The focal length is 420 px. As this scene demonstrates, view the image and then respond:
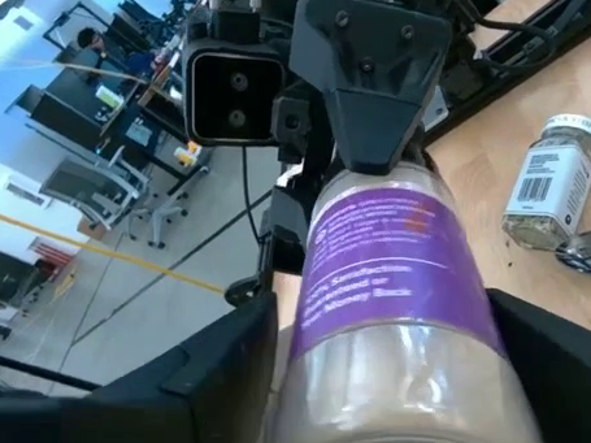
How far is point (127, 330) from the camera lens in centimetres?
372.0

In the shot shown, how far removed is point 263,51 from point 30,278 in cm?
569.1

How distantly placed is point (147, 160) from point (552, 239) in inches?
174.85

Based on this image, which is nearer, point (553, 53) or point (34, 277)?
point (553, 53)

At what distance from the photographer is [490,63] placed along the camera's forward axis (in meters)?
0.445

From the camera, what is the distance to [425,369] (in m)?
0.062

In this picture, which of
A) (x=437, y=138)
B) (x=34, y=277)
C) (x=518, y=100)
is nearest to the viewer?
(x=518, y=100)

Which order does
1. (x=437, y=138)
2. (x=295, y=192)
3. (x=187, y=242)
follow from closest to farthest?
(x=295, y=192)
(x=437, y=138)
(x=187, y=242)

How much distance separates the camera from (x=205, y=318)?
2750 millimetres

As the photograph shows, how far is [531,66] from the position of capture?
42.0cm

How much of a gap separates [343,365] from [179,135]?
4577mm

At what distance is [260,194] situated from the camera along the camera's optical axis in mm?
3116

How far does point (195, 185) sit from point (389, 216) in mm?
4574

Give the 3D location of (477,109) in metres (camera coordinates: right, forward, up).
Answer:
(0.209, 0.468, 0.129)

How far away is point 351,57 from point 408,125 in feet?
0.125

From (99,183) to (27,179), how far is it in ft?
3.432

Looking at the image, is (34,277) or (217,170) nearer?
(217,170)

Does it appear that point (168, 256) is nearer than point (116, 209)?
Yes

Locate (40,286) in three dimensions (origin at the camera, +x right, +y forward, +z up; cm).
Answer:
(-292.6, 509.7, -75.4)

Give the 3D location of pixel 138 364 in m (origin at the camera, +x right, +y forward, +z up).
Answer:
(-1.144, 3.163, -1.049)

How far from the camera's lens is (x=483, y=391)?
0.201ft

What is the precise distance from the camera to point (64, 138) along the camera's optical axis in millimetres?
4075

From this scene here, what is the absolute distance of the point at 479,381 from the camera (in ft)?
0.204
